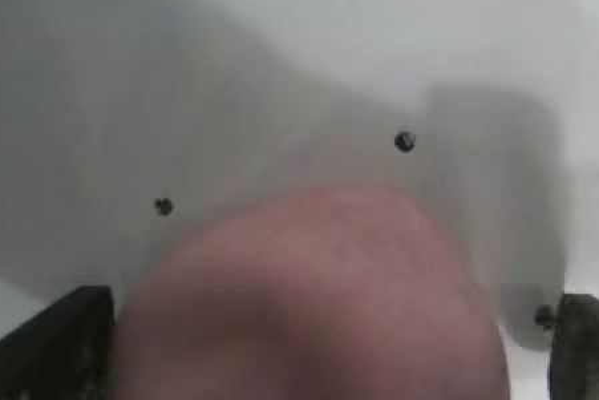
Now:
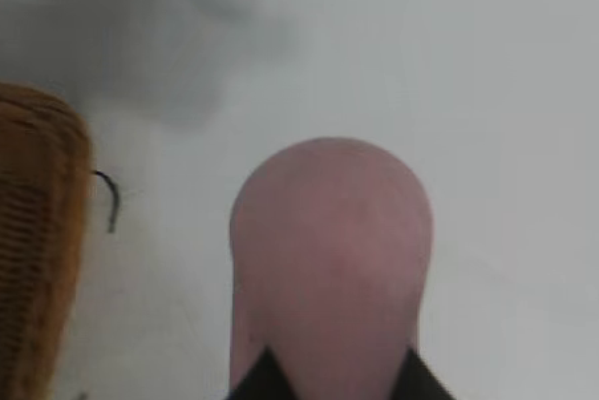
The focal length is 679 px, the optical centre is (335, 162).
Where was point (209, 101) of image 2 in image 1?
out of view
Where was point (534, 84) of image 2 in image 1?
out of view
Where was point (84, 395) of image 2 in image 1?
out of view
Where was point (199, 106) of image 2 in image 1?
out of view
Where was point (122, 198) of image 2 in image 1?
out of view
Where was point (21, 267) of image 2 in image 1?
out of view
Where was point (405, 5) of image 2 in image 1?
out of view
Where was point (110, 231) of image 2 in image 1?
out of view
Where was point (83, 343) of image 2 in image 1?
out of view
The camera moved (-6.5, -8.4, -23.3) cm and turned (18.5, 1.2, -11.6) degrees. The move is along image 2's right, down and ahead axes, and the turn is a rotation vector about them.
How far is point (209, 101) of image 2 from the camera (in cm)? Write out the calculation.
Same point in image 1: out of view, so can't triangulate
Estimated depth ~ 39.7 cm
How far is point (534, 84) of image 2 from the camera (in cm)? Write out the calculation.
Same point in image 1: out of view, so can't triangulate
Estimated depth ~ 39.7 cm
